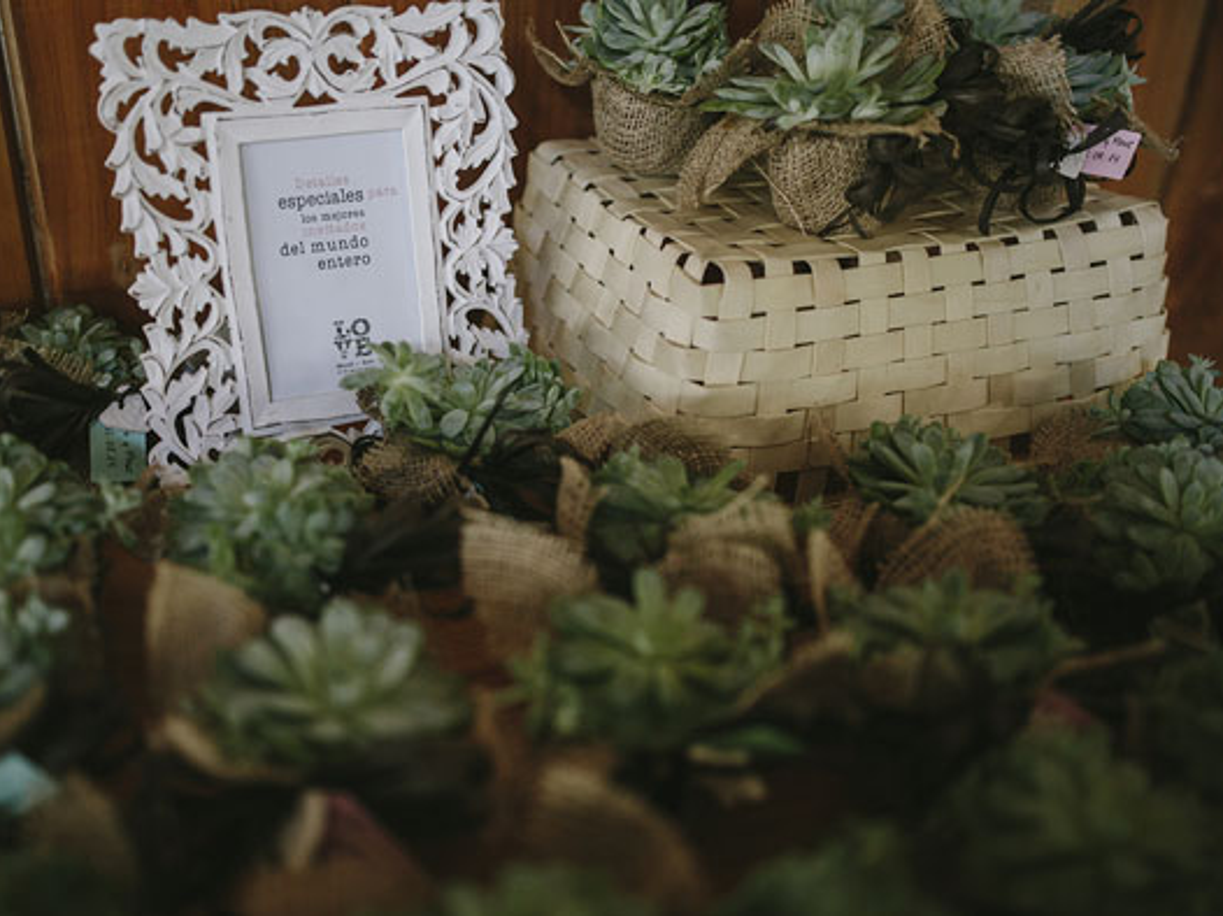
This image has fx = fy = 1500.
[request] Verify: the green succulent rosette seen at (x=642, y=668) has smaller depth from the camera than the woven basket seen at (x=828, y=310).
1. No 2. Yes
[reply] 2.
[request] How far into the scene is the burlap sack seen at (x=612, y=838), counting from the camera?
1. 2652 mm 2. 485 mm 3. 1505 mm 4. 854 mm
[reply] 2.
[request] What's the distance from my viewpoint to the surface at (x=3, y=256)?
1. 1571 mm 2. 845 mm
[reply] 2.
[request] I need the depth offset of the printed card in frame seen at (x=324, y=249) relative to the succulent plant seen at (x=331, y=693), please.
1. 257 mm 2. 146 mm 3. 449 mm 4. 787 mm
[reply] 1.
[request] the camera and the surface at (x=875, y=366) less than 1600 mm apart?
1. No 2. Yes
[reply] 2.
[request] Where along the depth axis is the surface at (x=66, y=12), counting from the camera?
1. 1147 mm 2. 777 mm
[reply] 2.
